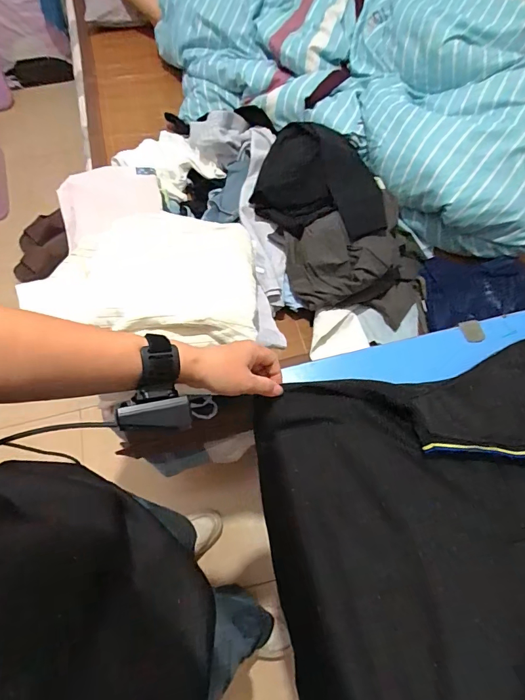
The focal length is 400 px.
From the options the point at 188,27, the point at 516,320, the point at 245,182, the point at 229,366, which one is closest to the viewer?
the point at 229,366

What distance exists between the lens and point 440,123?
89.5cm

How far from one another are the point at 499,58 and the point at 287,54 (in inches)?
21.13

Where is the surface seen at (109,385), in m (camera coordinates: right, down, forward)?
(-0.142, 0.033, 0.370)

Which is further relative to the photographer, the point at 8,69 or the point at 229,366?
the point at 8,69

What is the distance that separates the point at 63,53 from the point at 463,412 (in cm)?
246.0

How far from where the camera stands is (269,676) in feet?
3.282

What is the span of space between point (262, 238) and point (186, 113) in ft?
1.842

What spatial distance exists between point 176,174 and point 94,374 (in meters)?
0.887

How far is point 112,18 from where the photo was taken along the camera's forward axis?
1534 millimetres

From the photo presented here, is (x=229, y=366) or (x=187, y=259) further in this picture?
(x=187, y=259)

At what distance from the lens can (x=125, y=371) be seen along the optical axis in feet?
1.214

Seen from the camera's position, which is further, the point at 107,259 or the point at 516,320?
the point at 107,259

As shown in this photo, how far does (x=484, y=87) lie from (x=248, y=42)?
68.9cm

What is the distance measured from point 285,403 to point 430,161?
722 mm

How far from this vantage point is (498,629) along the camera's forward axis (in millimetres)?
405

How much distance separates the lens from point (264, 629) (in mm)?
975

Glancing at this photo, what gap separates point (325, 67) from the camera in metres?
1.085

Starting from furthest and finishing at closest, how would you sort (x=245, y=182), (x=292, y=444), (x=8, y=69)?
1. (x=8, y=69)
2. (x=245, y=182)
3. (x=292, y=444)

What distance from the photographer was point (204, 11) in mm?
1189

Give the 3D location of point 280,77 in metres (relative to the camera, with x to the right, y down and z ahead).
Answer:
(0.052, -0.793, 1.156)

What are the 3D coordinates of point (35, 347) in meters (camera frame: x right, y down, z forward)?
(-0.191, -0.002, 0.334)

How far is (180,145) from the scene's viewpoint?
1.249 meters
